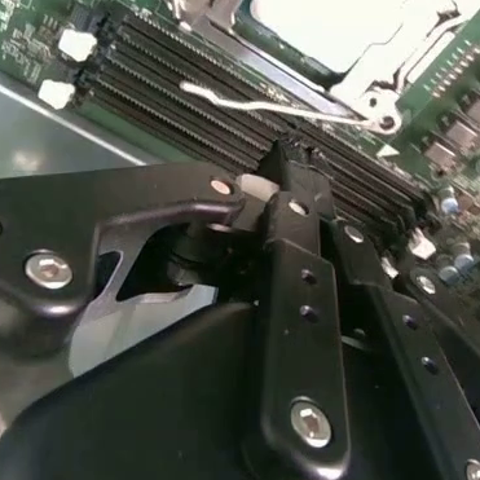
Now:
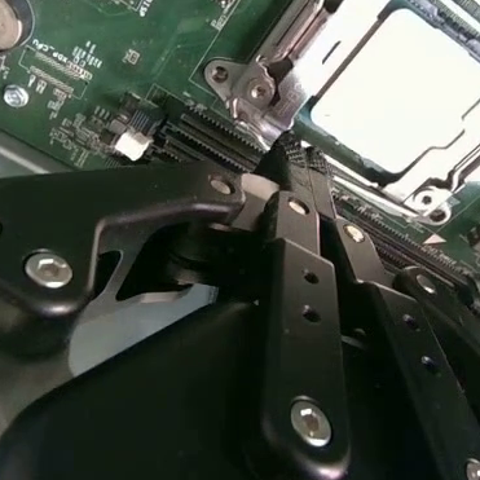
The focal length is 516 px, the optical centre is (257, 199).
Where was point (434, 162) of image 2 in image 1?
[375, 60]
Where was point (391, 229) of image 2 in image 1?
[343, 142]
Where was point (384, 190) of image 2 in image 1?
[330, 94]
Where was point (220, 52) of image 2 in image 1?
out of view
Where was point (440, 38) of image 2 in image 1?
out of view
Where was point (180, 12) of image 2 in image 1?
out of view
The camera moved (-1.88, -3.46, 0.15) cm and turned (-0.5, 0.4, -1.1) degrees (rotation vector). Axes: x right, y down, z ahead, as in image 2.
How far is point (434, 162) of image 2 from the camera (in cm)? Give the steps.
Same point in image 1: (375, 60)
Lens distortion: small
Without the rotation = (375, 60) rotated by (0.5, -0.4, 1.1) degrees = (374, 58)
Disparity in y = 58 - 162 = -104 px
Pixels from centre = 58 - 199 = -141 px
Depth = (focal length × move down - pixels from centre × move ahead) / disparity = (516 × (-3.46) - (-141) × 0.15) / (-104) = (-1785.36 - (-21.15)) / (-104) = -1764.21 / (-104) = 17.0 cm
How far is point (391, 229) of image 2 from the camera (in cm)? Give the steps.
Same point in image 1: (343, 142)
Lens distortion: small
Without the rotation = (343, 142) rotated by (0.5, -0.4, 1.1) degrees = (341, 139)
Disparity in y = 139 - 229 = -90 px
Pixels from centre = 139 - 199 = -60 px
Depth = (focal length × move down - pixels from centre × move ahead) / disparity = (516 × (-3.46) - (-60) × 0.15) / (-90) = (-1785.36 - (-9)) / (-90) = -1776.36 / (-90) = 19.7 cm
